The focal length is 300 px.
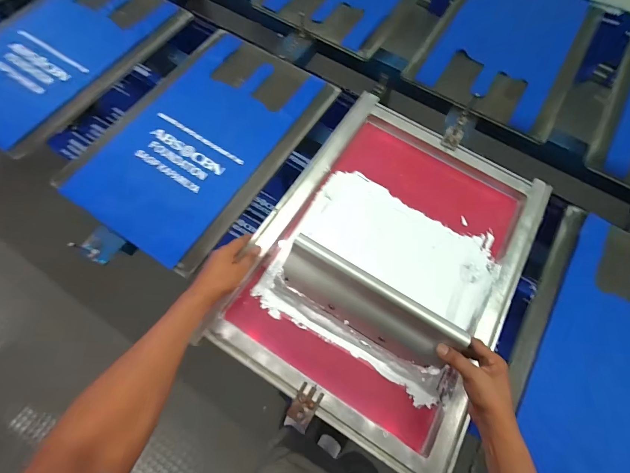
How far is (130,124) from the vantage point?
71.6cm

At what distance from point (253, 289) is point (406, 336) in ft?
0.93

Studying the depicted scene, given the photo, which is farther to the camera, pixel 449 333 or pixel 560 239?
pixel 560 239

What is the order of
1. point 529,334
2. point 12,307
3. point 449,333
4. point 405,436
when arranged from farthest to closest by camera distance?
point 12,307
point 529,334
point 405,436
point 449,333

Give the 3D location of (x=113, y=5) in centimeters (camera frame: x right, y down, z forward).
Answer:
(-58.3, -66.6, 86.5)

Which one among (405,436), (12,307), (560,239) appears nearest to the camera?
(405,436)

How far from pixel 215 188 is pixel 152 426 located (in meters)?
0.46

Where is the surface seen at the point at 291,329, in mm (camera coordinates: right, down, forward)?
(-43, 169, 548)

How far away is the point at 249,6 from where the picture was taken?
926 millimetres

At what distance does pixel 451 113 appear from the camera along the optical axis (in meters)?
0.78

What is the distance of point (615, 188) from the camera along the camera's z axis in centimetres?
72.8

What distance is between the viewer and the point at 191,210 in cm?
65.1

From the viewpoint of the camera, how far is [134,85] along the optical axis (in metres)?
1.20

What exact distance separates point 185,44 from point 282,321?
2.770 ft

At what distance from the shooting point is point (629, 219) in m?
0.70

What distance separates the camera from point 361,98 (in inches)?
29.13

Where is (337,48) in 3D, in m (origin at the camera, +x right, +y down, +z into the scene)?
(0.064, -0.533, 0.848)

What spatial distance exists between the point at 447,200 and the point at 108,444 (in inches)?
26.31

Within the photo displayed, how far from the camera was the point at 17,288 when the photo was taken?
1441mm

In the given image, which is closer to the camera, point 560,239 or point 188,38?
point 560,239

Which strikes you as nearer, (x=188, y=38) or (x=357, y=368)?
(x=357, y=368)

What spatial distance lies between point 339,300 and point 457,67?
2.374ft

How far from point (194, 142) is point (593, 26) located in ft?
3.90
